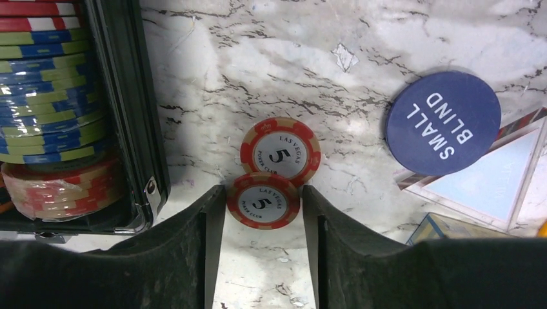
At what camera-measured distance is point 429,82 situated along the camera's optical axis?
0.389ft

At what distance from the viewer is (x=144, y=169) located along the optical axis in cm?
11.1

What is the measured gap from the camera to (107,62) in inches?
3.49

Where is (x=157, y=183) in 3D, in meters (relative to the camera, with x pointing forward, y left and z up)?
(0.123, 0.052, -0.012)

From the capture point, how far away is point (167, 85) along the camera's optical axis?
0.127m

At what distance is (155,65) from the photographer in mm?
122

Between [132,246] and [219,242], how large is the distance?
6.2cm

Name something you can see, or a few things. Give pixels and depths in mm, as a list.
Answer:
- flat round red chip (263,205): 148 mm

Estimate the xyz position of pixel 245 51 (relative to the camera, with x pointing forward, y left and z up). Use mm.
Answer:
(119, 13, 45)

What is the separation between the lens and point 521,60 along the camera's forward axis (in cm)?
11.7

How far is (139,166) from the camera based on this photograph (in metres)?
0.108

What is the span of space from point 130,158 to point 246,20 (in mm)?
71

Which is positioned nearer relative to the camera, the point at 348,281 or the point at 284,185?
the point at 348,281

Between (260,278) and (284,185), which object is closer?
(284,185)

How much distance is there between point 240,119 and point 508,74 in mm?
120

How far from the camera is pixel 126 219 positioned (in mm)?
119

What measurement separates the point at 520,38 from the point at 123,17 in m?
0.152

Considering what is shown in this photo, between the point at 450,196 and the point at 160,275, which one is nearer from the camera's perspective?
the point at 160,275
